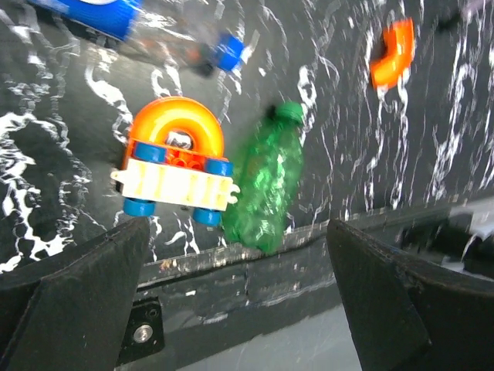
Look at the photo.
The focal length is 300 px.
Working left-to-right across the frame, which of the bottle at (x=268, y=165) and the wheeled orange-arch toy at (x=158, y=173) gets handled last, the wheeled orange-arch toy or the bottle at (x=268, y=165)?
the bottle
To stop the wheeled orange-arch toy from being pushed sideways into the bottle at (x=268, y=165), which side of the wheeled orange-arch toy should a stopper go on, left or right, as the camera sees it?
right
